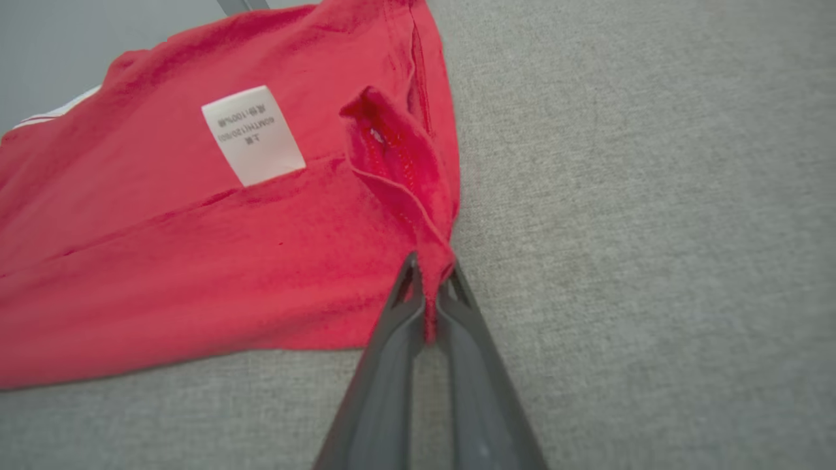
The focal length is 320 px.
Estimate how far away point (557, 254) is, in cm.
10.1
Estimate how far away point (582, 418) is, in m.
0.081
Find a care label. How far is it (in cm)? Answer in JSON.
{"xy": [253, 134], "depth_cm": 12.1}
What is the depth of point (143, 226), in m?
0.138
